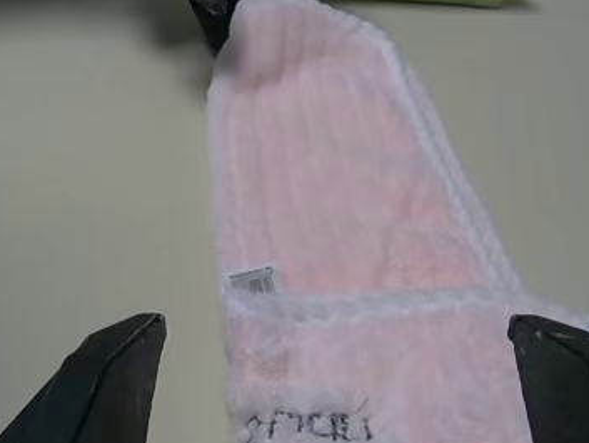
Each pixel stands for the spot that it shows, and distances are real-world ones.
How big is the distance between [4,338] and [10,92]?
6.27 inches

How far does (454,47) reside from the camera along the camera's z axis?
1.458 ft

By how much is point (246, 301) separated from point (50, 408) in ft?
0.50

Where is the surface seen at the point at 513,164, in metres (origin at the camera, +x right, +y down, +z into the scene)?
(0.113, -0.029, 0.348)

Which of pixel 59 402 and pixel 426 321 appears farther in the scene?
pixel 426 321

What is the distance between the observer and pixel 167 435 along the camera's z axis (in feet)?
0.66

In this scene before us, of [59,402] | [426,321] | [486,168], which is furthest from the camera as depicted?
[486,168]

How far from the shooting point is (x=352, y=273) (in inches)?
9.99

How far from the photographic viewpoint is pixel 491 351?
9.09 inches

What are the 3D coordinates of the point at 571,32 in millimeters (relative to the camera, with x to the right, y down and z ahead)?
(200, -135, 492)

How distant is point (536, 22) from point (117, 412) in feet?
1.58

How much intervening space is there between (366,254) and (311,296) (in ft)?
0.12

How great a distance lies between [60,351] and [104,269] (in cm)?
4.1

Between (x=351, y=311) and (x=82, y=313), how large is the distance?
9.7 centimetres

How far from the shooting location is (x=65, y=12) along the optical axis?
403mm

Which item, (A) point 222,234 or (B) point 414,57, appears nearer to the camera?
(A) point 222,234

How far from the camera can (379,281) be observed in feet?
0.83

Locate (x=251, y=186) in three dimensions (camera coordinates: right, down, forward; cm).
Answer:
(-2.0, -1.5, 29.2)

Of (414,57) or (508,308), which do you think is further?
(414,57)

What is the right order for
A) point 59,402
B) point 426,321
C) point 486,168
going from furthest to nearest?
point 486,168 > point 426,321 > point 59,402

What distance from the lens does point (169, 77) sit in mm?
363

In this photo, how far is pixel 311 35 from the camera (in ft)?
1.28

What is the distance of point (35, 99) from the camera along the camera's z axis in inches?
12.97
